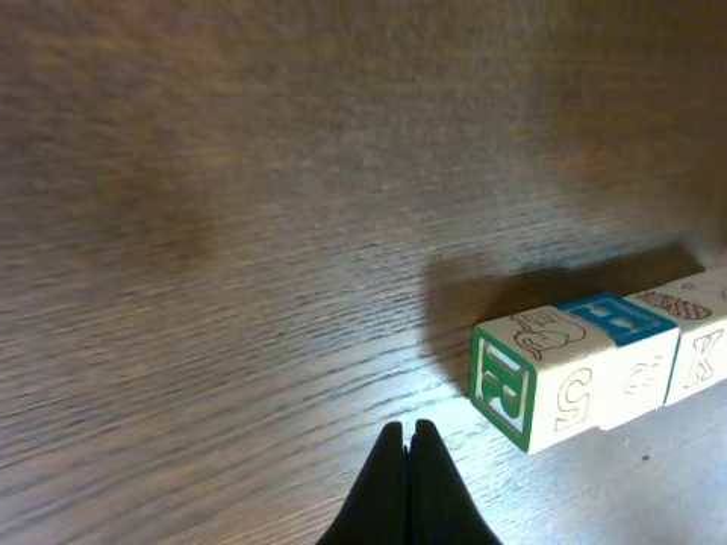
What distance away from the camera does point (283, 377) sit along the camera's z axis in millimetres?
132

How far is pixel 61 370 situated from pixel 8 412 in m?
0.013

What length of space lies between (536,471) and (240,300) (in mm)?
142

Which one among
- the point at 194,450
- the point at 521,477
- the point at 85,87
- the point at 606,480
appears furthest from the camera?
the point at 606,480

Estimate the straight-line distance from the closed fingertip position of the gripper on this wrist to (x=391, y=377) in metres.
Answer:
0.051

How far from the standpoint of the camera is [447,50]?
0.396 ft

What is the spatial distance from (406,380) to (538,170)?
0.075m

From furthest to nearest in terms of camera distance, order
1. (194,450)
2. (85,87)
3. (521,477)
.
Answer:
1. (521,477)
2. (194,450)
3. (85,87)

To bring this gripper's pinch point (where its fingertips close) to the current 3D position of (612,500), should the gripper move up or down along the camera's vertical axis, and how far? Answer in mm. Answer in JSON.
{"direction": "down", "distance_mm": 76}

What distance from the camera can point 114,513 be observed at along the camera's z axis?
0.410 feet

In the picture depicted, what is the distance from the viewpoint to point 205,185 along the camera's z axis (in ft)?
0.359

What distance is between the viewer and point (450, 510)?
0.199 feet

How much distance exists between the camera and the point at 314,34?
0.108 meters

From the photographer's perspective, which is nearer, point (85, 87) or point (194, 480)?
point (85, 87)

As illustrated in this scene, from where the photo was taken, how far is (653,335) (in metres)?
0.143

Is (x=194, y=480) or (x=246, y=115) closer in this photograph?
(x=246, y=115)

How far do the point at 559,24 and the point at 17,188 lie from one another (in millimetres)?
134

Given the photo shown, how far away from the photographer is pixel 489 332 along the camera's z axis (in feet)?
0.479

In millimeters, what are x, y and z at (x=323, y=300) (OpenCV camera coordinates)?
(-10, 7, 129)

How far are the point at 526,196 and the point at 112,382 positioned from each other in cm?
11.9

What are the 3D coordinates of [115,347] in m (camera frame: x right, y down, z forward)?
(-0.054, 0.016, 0.113)

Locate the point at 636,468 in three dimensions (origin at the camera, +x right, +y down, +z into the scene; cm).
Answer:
(13.3, 9.5, 22.5)

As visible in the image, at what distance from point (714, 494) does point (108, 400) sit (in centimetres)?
32.9

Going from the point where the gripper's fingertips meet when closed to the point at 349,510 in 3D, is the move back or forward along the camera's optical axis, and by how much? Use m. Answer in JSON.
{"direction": "back", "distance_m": 0.032}

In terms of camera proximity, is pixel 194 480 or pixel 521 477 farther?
pixel 521 477

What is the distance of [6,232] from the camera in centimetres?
9.9

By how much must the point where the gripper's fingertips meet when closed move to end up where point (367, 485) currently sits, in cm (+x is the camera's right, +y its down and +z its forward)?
(-0.8, -0.4, -2.6)
